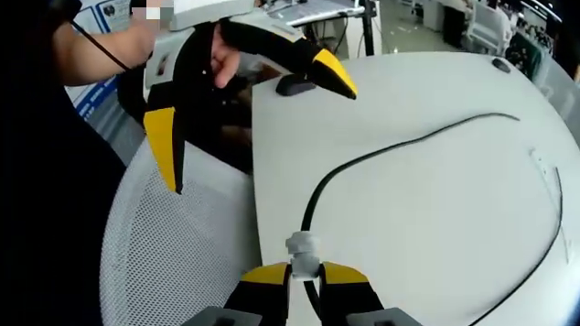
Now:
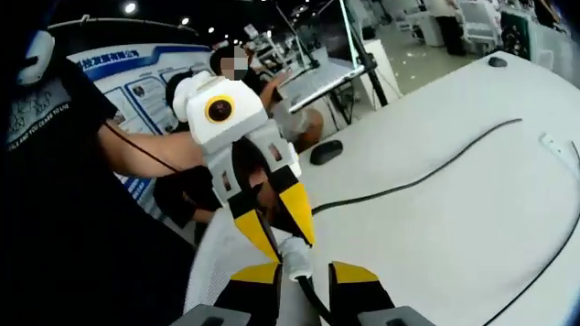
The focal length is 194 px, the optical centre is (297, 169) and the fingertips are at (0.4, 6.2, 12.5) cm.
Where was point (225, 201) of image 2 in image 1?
[148, 87]
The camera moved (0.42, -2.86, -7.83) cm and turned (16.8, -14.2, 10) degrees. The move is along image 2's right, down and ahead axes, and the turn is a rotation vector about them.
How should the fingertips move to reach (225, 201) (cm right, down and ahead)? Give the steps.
Match in image 1: (148, 87)
Lens distortion: too large to triangulate
Estimated depth ≈ 16.4 cm
Right of the camera ≈ -6.5 cm
Down from the camera ≈ 2.8 cm
Offset = (right, down, depth) - fingertips = (-6.5, 2.8, 16.4) - (0.4, 6.2, 12.5) = (-6.9, -3.4, 3.9) cm
Between the fingers? no
